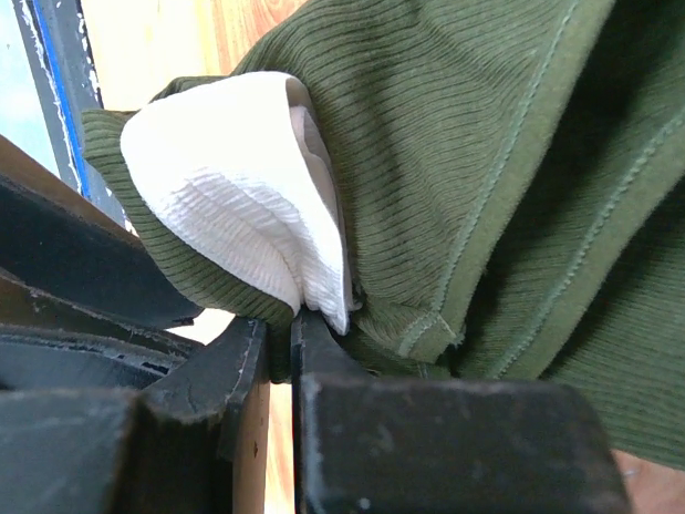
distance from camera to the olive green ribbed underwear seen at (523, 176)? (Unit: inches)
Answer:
3.2
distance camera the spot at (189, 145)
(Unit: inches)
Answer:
3.9
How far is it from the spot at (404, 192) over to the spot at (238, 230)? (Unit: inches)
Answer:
1.5
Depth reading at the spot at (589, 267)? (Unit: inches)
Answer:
3.3
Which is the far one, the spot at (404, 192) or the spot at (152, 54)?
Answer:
spot at (152, 54)
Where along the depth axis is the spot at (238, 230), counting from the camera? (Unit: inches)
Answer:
4.2
